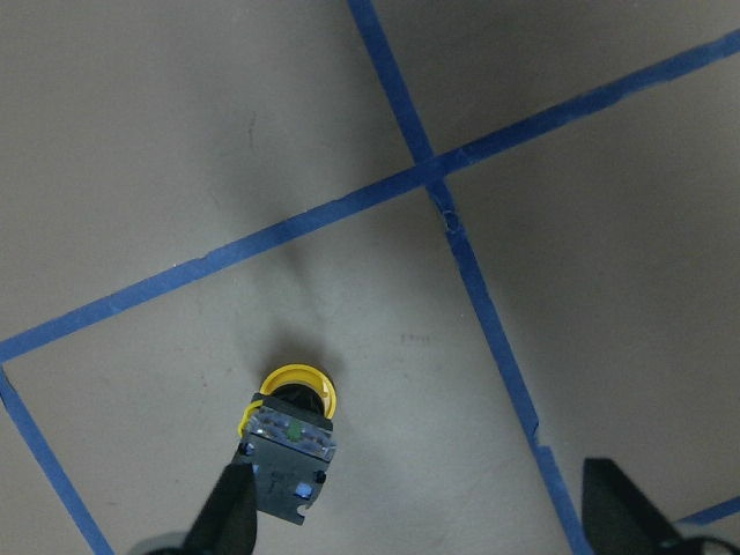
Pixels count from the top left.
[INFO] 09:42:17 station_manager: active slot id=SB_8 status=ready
(1) Which is nearer to us in this shot, the point at (x=652, y=199) or the spot located at (x=289, y=419)?
Solution: the spot located at (x=289, y=419)
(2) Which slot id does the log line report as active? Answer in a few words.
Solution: Slot id SB_8
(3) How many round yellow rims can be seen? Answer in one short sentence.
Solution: There is one round yellow rim.
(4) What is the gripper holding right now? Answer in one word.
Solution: Nothing
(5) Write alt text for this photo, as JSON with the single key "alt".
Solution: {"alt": "Dark device with yellow trim on a grey surface marked with blue lines"}
